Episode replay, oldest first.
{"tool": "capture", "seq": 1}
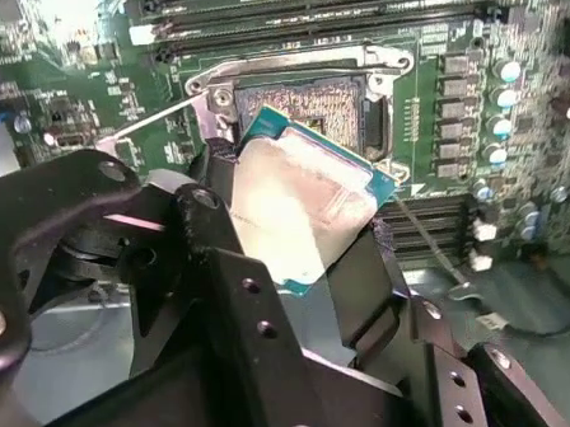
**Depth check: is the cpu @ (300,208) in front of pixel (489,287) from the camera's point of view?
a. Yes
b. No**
a

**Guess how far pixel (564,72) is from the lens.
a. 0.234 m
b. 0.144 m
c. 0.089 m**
a

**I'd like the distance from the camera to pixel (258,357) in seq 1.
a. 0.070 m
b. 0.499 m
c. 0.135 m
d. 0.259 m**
a

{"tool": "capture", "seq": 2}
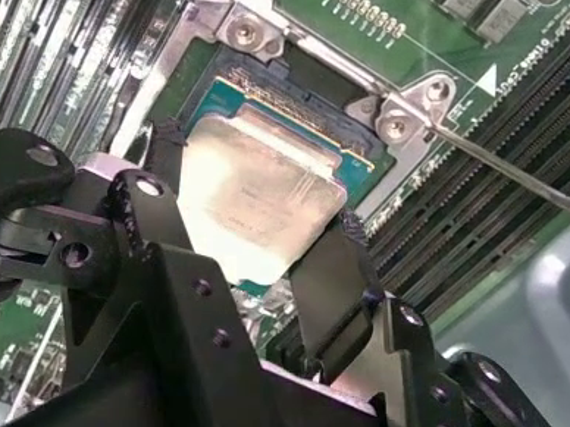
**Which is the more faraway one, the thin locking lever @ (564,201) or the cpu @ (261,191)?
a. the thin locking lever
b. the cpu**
b

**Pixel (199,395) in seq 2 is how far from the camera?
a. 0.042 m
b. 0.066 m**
b

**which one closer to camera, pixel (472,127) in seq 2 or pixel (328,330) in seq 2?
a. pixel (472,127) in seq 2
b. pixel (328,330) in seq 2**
b

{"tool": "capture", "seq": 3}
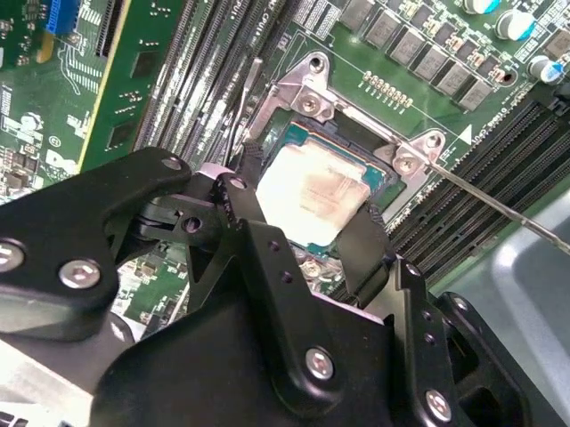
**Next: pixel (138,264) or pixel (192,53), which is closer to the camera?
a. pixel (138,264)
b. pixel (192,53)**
b

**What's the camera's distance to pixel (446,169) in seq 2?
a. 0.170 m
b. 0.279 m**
a

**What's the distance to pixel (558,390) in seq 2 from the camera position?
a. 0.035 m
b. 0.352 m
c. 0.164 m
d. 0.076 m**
c

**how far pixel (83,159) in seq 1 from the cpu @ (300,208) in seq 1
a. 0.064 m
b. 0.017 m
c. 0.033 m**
a

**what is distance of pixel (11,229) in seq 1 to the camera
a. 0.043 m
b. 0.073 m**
b

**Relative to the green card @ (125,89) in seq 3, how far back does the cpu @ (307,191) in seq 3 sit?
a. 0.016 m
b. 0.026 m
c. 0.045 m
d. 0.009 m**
b

